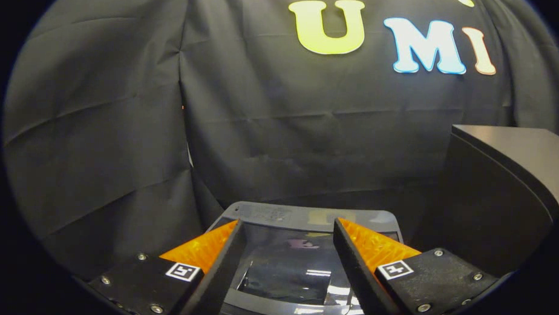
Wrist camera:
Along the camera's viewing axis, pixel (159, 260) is 71 millimeters out.
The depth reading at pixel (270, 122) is 766 millimeters.
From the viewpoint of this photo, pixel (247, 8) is 611 millimeters away.
